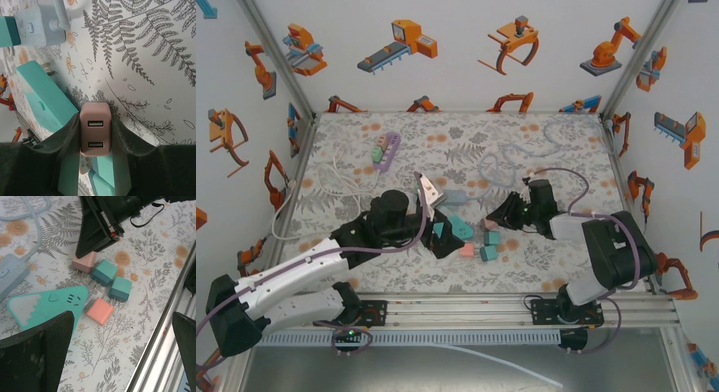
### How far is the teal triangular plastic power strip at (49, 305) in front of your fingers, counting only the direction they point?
81 mm

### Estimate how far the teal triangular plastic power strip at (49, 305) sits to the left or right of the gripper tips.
left by 127 mm

